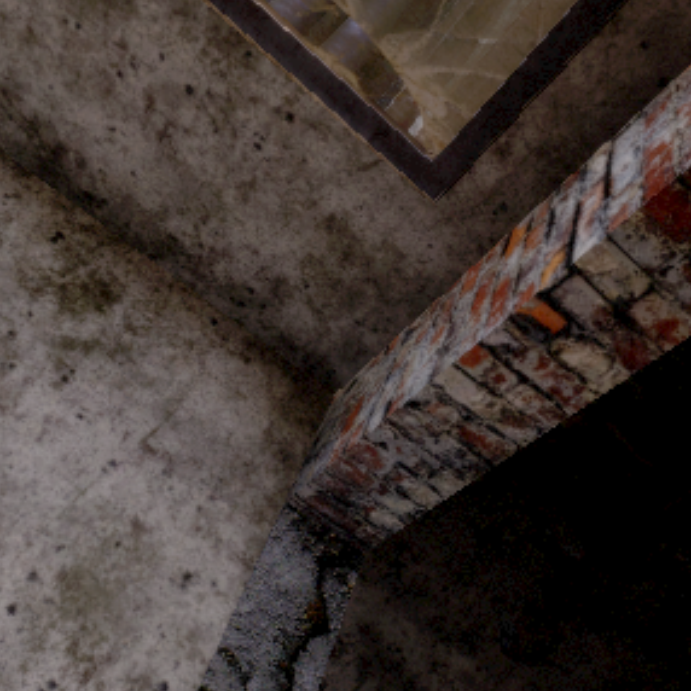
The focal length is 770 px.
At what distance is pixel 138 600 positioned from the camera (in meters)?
1.93

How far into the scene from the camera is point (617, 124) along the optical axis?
6.22ft

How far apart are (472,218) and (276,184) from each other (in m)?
0.56

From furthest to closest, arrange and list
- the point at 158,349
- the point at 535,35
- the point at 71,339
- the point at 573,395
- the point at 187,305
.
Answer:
the point at 535,35
the point at 187,305
the point at 158,349
the point at 71,339
the point at 573,395

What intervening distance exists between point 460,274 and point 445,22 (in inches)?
444

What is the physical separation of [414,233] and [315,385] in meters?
0.70

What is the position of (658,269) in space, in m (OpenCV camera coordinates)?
(0.64, -0.15, 1.53)

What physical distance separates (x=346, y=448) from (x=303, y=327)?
1.88ft

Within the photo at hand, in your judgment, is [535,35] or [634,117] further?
[535,35]

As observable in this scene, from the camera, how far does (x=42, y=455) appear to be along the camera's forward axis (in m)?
2.03

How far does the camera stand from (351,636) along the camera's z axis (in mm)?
2174

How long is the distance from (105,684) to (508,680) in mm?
1289

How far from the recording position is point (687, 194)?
1.42 meters

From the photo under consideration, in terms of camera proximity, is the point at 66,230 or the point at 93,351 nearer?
the point at 93,351

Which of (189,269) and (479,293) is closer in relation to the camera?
(479,293)

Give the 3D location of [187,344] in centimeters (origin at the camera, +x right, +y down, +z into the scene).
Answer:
(-47, 1, 249)

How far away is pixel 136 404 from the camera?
2.26 m

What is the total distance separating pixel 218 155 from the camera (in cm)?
231

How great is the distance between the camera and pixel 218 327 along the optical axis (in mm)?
2603

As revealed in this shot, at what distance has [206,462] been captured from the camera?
7.46ft

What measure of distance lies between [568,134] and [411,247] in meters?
0.55

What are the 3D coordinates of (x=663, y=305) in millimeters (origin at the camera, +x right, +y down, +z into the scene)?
(673, -82, 1569)

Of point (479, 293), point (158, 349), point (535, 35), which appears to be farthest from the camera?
point (535, 35)
